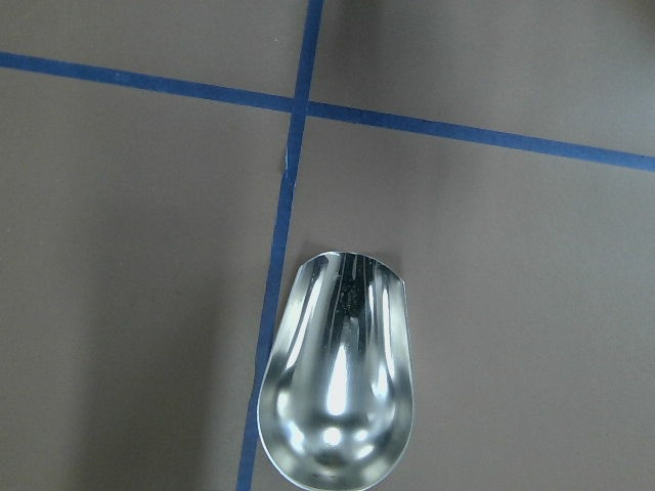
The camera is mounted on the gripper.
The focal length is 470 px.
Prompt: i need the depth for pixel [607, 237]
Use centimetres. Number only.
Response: 33.8

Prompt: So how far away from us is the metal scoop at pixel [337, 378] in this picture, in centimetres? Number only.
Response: 31.0

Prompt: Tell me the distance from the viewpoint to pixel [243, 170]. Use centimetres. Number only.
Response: 32.3

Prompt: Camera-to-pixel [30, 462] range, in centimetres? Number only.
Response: 32.4

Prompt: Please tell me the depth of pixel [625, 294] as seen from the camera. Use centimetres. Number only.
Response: 34.1

